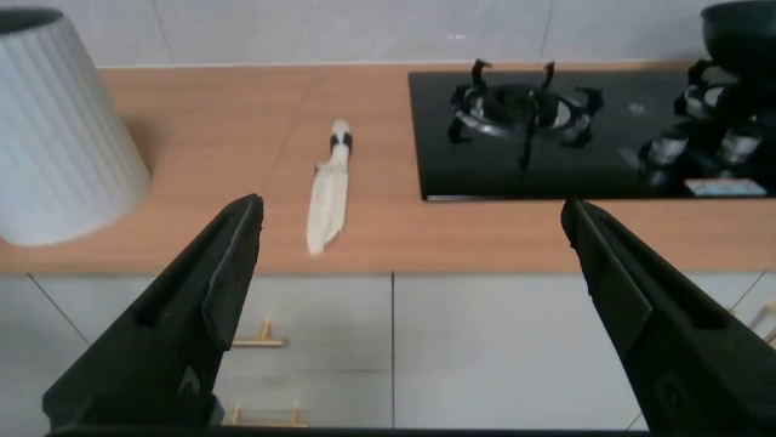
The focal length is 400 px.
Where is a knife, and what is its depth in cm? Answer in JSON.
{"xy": [327, 193], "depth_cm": 48.7}
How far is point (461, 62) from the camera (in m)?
0.913
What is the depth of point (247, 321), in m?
0.525
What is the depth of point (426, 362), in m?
0.603
